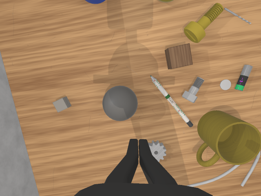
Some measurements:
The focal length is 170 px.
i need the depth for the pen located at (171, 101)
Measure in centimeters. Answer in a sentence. The estimated depth of the pen located at (171, 101) from the camera is 33.8 centimeters.
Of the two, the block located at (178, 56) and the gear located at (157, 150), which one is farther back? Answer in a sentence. In this photo, of the block located at (178, 56) and the gear located at (157, 150), the more distant one is the gear.
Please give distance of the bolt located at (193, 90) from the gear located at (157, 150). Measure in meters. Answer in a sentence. The real-world distance between the bolt located at (193, 90) and the gear located at (157, 150) is approximately 0.141 meters.
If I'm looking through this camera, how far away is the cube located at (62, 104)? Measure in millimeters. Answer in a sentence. Measured from the camera, the cube located at (62, 104) is 330 millimeters away.
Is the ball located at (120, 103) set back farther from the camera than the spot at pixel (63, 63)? no
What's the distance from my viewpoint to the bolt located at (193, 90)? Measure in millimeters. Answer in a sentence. Seen from the camera, the bolt located at (193, 90) lies at a depth of 324 millimeters.
